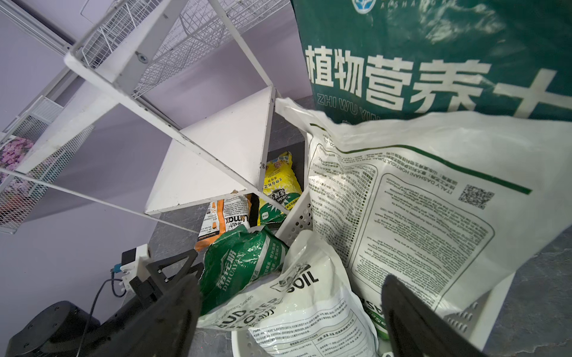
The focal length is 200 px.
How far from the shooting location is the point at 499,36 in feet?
0.287

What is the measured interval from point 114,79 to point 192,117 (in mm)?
696

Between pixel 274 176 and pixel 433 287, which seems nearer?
pixel 433 287

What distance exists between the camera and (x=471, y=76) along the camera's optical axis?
10.1cm

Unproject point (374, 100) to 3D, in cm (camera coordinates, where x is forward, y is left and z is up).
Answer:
(15.1, -6.7, 5.6)

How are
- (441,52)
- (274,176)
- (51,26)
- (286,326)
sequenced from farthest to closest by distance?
(51,26) > (274,176) > (286,326) > (441,52)

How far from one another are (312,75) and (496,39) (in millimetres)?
133

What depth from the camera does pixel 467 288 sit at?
15.1 cm

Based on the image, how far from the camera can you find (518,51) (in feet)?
0.280

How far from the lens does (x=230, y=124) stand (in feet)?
1.204

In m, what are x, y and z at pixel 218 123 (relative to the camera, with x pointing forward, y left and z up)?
(0.391, 0.131, 0.101)

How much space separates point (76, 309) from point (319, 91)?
16.58 inches

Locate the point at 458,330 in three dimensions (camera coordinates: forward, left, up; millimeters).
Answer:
(196, -167, -137)

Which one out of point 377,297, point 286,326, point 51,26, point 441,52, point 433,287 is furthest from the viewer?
point 51,26

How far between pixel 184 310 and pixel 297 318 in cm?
18.0

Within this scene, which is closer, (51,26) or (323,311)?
(323,311)

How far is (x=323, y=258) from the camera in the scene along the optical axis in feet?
0.666

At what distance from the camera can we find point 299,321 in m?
0.227

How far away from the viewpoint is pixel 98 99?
0.161 meters

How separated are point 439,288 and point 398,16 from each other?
0.190 m

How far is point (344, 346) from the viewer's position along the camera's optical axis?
0.225 m

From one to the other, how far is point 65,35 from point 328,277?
93.5 cm

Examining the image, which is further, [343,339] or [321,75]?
[343,339]
